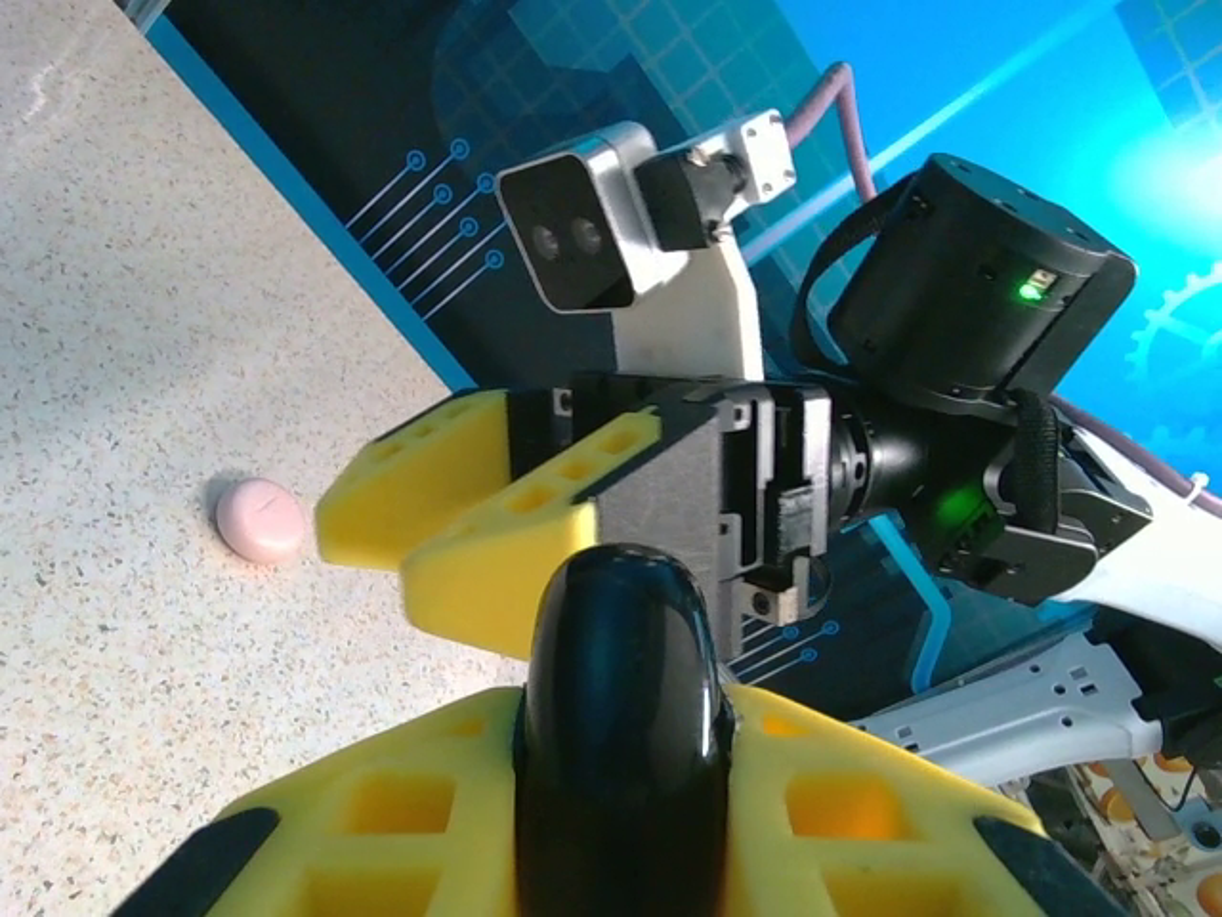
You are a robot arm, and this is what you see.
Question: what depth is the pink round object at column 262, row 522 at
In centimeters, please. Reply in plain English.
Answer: From the look of it, the pink round object at column 262, row 522 is 40.0 cm from the camera.

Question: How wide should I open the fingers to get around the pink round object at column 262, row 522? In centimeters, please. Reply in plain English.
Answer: The physical width of the pink round object at column 262, row 522 comes out to 4.8 cm.

